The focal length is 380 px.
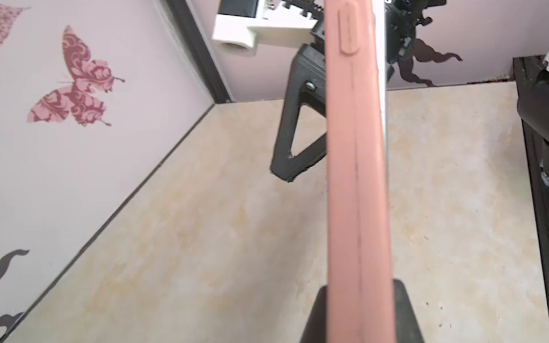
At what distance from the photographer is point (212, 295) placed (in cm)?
57.3

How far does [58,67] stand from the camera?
75.7cm

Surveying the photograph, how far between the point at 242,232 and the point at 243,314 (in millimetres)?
131

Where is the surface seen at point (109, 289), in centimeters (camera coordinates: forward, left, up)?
(66.5, 22.9, -15.0)

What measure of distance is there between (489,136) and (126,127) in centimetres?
71.2

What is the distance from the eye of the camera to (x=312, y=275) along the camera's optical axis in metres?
0.523

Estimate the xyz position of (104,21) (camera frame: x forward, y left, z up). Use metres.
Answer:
(0.816, 0.335, 0.288)

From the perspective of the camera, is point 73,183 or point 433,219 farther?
point 73,183

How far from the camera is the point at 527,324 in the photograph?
372 millimetres

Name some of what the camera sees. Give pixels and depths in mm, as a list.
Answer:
- phone case (356, 149): 63 mm

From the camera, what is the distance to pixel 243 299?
0.545 meters

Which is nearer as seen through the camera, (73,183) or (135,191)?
(73,183)

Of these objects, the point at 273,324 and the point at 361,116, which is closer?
the point at 361,116

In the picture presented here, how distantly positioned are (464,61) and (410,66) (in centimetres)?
11.5

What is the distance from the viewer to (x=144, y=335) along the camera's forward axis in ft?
1.887

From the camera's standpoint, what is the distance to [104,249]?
2.429 ft

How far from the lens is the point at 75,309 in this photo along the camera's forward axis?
663 mm

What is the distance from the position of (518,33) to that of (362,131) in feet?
2.496
